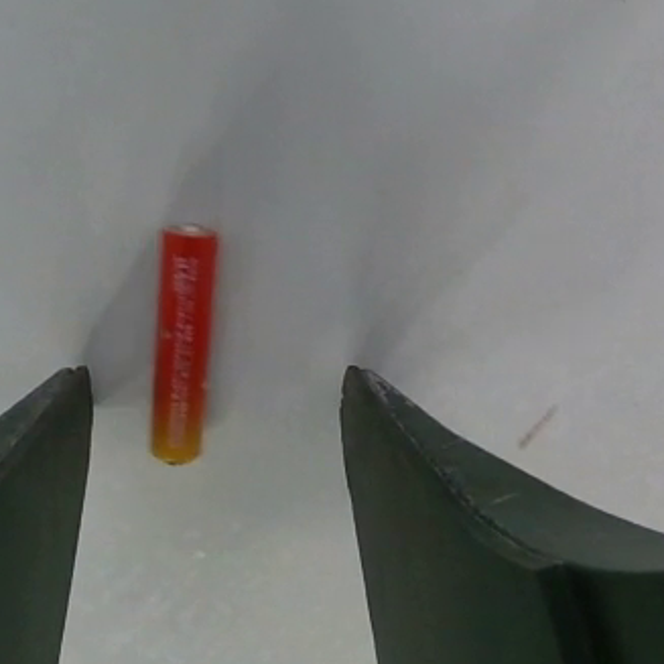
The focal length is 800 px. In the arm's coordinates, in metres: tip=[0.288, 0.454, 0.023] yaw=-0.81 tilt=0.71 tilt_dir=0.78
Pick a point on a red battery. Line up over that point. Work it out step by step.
Red battery: pixel (185, 289)
Where the gripper would land: (213, 382)
Offset right in the image: about -0.005 m
Offset up in the image: about 0.018 m
Image right, in the arm's axes = (cos(yaw), sin(yaw)) = (cos(-0.81), sin(-0.81)) = (0.689, -0.724)
Image up, in the arm's axes = (-sin(yaw), cos(yaw)) = (0.724, 0.689)
Move = offset right * image right + offset up * image up = -0.005 * (0.689, -0.724) + 0.018 * (0.724, 0.689) = (0.010, 0.016) m
Goal = tip + move = (0.288, 0.454) + (0.010, 0.016) = (0.298, 0.470) m
Length of the move = sqrt(0.010^2 + 0.016^2) = 0.019 m
Lined up before moving (within 0.02 m)? 0.019 < 0.02, so yes
